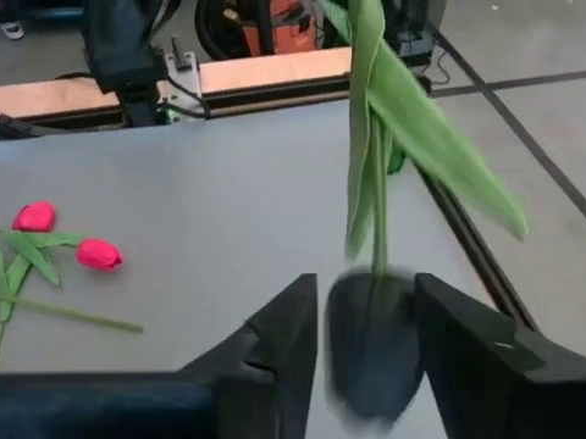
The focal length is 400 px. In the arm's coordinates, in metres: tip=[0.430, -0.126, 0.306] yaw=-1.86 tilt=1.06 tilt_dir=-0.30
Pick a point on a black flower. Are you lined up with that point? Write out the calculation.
Black flower: at (368, 342)
Going straight down, the gripper lands at: (360, 331)
Gap right in the picture ≈ 0.002 m
Gap up in the picture ≈ -0.004 m
Picture right, in the arm's axes = (cos(yaw), sin(yaw)) = (cos(-1.86), sin(-1.86)) = (-0.285, -0.958)
Picture up, in the arm's axes = (-sin(yaw), cos(yaw)) = (0.958, -0.285)
Move = gap right × picture right + gap up × picture up = 0.002 × (-0.285, -0.958) + (-0.004) × (0.958, -0.285) = (-0.004, -0.001) m
Target = tip + move = (0.430, -0.126) + (-0.004, -0.001) = (0.426, -0.127) m
Distance to move = √((-0.004)² + (-0.001)²) = 0.004 m
Lined up (within 0.02 m)? 0.004 < 0.02, so yes
